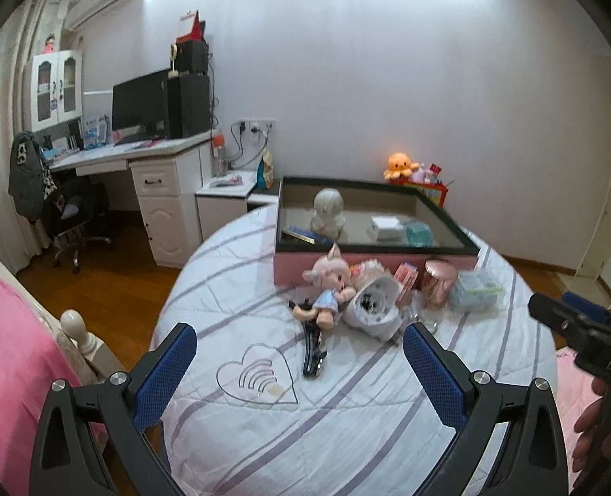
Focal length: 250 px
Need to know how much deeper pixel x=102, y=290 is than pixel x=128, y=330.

About 18 centimetres

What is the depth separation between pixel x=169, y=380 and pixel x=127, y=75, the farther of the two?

About 109 centimetres

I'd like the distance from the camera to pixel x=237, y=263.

About 31 centimetres

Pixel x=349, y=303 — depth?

About 24 centimetres

